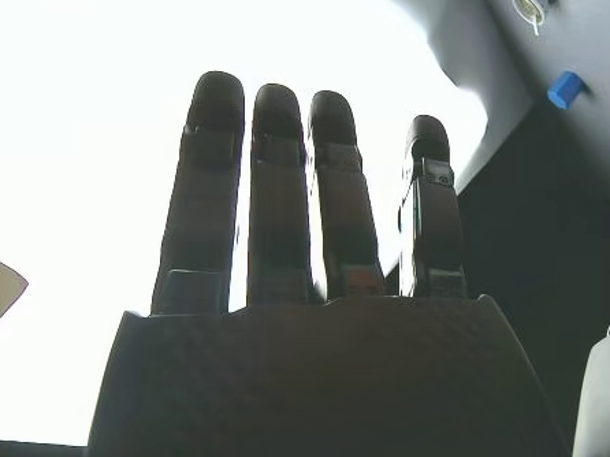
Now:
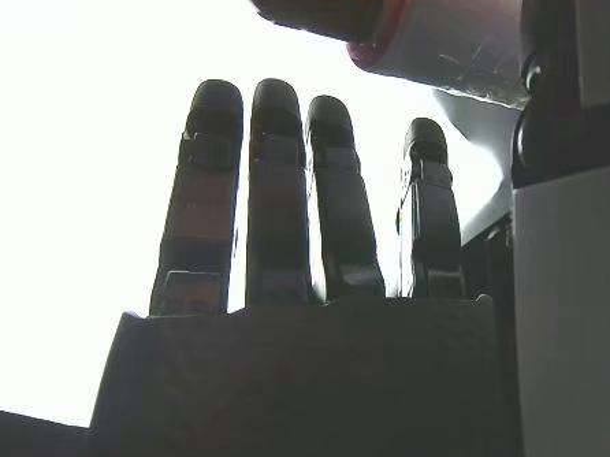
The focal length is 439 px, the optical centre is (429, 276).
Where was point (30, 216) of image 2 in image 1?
[55, 205]
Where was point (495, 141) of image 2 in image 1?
[481, 84]
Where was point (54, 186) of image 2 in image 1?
[81, 168]
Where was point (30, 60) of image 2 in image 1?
[61, 32]
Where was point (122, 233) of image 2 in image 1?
[150, 214]
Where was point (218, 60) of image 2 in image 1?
[243, 22]
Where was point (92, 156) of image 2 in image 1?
[121, 131]
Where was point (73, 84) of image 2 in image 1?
[104, 53]
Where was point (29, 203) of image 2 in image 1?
[55, 189]
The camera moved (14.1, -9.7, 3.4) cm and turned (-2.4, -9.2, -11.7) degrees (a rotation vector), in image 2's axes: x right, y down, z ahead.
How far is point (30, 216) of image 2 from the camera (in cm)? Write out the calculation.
In image 1: (55, 205)
Lens distortion: too large to triangulate
Estimated depth ~ 44.6 cm
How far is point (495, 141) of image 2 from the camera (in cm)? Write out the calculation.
In image 1: (481, 84)
Lens distortion: small
Without the rotation = (481, 84) rotated by (2.4, 9.2, 11.7) degrees = (599, 76)
Shift in x = 599 - 495 = 104 px
Pixels from centre = 599 - 429 = 170 px
Depth = (focal length * move right - pixels from centre * move ahead) / shift = (439 * 14.1 - 170 * 3.4) / 104 = (6189.9 - 578) / 104 = 5611.9 / 104 = 54.0 cm
